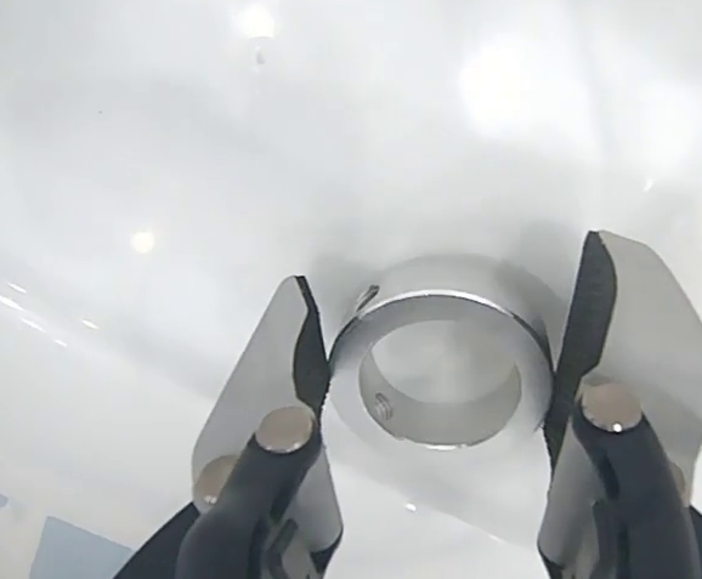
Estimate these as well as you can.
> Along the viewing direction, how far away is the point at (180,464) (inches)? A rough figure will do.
7 inches
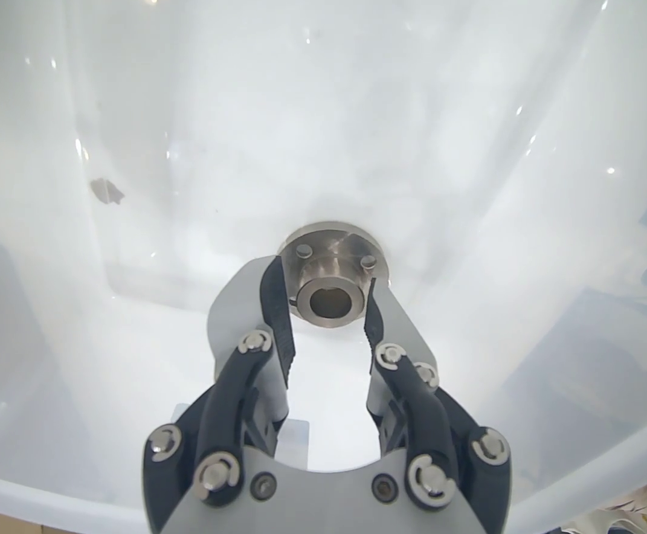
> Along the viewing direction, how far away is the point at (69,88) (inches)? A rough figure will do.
4 inches
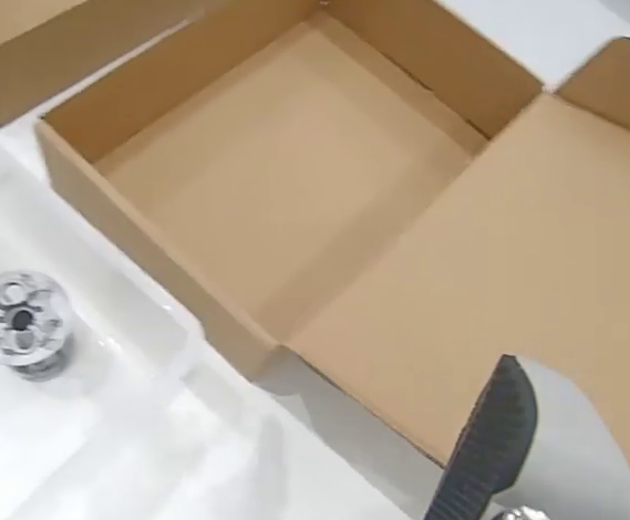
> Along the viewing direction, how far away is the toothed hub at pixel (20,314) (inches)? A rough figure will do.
12 inches
